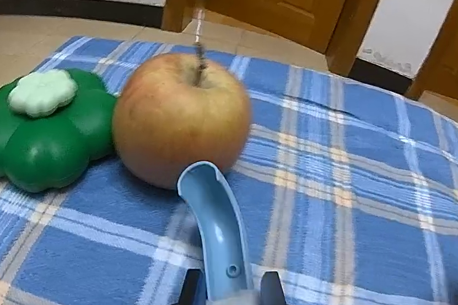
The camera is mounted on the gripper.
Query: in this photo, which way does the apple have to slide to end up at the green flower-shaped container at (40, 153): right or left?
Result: left
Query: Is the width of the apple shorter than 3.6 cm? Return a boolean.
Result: False
